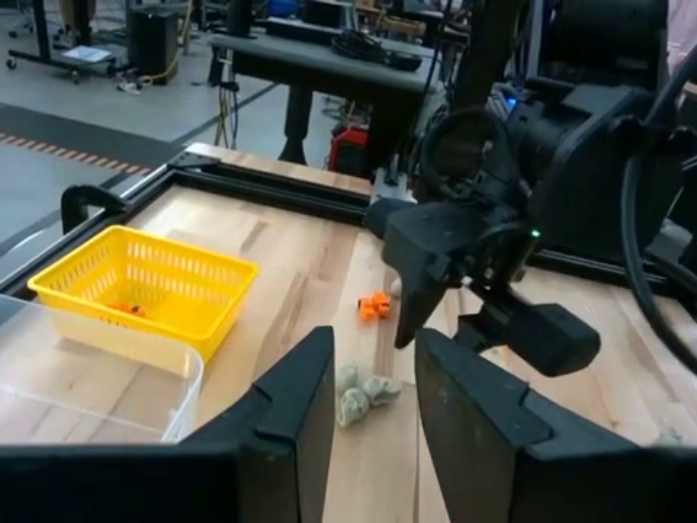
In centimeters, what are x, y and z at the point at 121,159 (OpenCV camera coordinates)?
(-138.9, -62.5, 282.3)

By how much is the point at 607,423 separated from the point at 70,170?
287.7 centimetres

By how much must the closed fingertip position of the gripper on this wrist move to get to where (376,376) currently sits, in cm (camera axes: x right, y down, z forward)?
(1.8, 8.3, 31.0)

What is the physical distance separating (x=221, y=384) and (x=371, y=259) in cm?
27.0

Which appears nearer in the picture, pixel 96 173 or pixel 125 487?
pixel 125 487

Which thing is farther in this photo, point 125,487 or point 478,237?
point 478,237

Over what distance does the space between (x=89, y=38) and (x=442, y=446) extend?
5240 mm

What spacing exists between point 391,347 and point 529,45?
0.285 meters

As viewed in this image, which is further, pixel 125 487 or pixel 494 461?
pixel 494 461

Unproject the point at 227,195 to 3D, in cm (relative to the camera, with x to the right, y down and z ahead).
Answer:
(-17.3, -9.4, 66.4)

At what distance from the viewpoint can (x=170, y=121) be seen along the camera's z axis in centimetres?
350.5

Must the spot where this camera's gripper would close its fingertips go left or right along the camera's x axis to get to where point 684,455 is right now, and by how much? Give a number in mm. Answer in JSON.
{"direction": "right", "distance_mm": 19}

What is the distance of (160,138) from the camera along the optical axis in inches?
125.83

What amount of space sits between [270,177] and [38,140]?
9.406 ft

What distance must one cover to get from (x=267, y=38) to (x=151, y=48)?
363.9cm

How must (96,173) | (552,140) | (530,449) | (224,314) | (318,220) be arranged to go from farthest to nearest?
1. (96,173)
2. (318,220)
3. (224,314)
4. (552,140)
5. (530,449)

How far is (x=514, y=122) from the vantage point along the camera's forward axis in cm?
29.0

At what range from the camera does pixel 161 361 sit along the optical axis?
353 mm

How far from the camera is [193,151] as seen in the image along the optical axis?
2.597ft

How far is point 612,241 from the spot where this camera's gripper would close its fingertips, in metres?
0.177

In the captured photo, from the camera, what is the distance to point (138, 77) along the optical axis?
407.7cm

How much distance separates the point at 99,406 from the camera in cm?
33.6

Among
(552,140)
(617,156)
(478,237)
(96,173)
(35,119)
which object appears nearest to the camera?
(617,156)

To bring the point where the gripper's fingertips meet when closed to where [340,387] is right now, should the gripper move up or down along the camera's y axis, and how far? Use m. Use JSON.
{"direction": "down", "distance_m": 0.083}

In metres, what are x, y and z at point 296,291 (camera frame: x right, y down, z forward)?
(-0.056, 0.032, 0.507)

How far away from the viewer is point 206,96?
420.8cm

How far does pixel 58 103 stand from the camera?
3.400 metres
